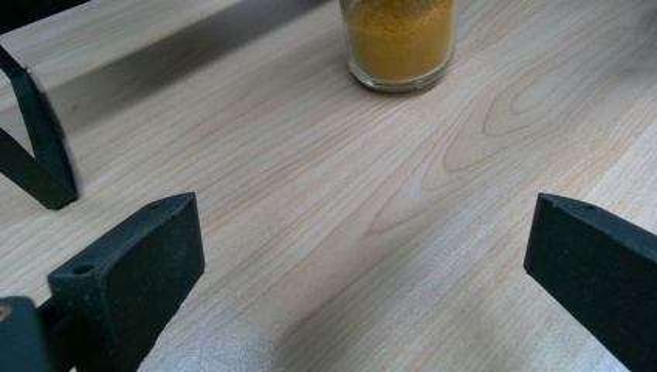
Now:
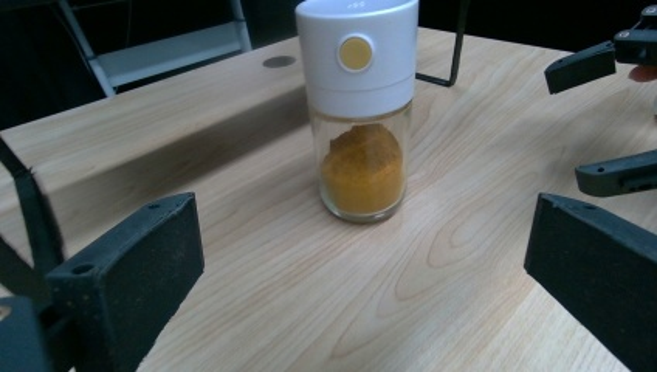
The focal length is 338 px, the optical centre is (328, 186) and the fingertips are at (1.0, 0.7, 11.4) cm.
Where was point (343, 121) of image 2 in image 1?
out of view
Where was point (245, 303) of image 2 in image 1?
[264, 186]
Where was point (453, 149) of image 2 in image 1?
[511, 11]
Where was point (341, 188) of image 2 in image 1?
[374, 43]
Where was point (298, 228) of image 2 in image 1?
[322, 105]
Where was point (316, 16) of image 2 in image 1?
out of view
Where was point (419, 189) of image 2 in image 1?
[468, 56]
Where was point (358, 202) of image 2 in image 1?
[395, 61]
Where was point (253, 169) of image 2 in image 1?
[267, 51]
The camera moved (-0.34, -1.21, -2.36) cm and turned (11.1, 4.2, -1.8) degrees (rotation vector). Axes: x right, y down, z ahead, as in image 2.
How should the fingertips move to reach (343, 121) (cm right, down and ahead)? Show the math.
In image 1: out of view, so can't triangulate
Depth ≈ 22.3 cm
Right of the camera = (x - centre x) * depth / focal length = (343 - 328) * 22.3 / 338 = 1.0 cm
Down from the camera = (y - centre y) * depth / focal length = (121 - 186) * 22.3 / 338 = -4.3 cm
From the fingertips = (right, down, depth) - fingertips = (1.0, -4.3, 22.3) - (1.0, 0.7, 11.4) = (0.0, -5.0, 10.9) cm
Would the fingertips close on that exact spot? no
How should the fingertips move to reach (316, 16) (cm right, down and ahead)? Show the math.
In image 1: out of view, so can't triangulate
Depth ≈ 18.9 cm
Right of the camera = (x - centre x) * depth / focal length = (316 - 328) * 18.9 / 338 = -0.7 cm
Down from the camera = (y - centre y) * depth / focal length = (16 - 186) * 18.9 / 338 = -9.5 cm
From the fingertips = (right, down, depth) - fingertips = (-0.7, -9.5, 18.9) - (1.0, 0.7, 11.4) = (-1.7, -10.2, 7.5) cm
Would the fingertips close on that exact spot? no
